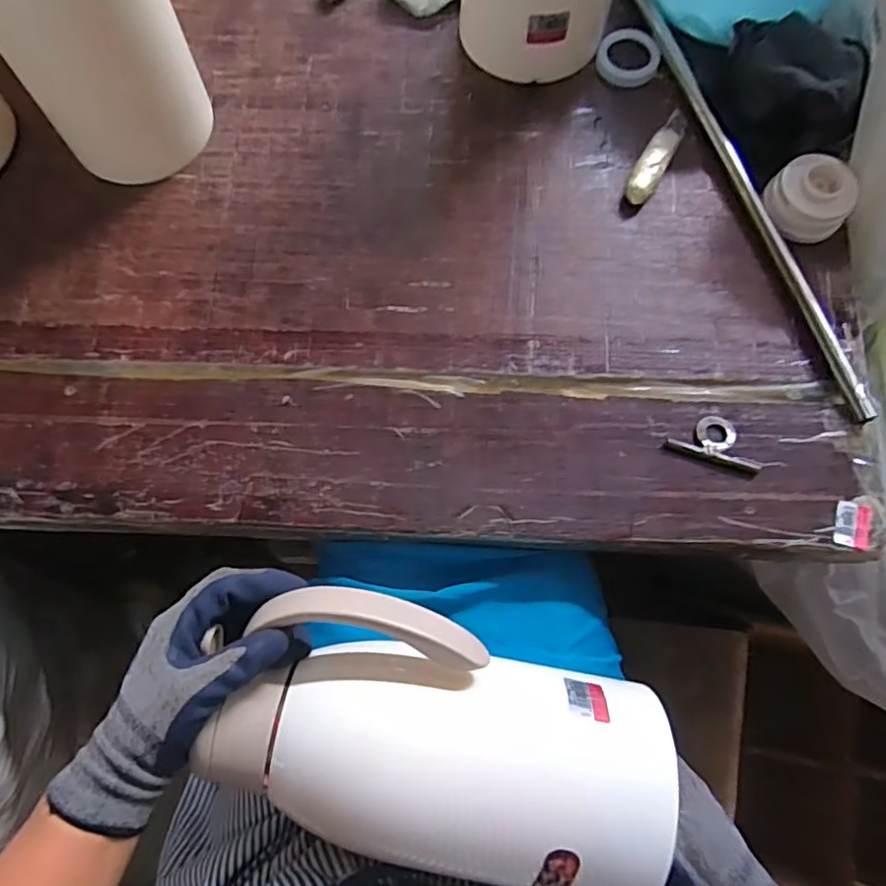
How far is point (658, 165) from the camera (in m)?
0.519
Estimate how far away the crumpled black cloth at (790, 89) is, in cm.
51.2
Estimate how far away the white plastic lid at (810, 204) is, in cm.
49.8
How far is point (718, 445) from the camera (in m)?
0.458
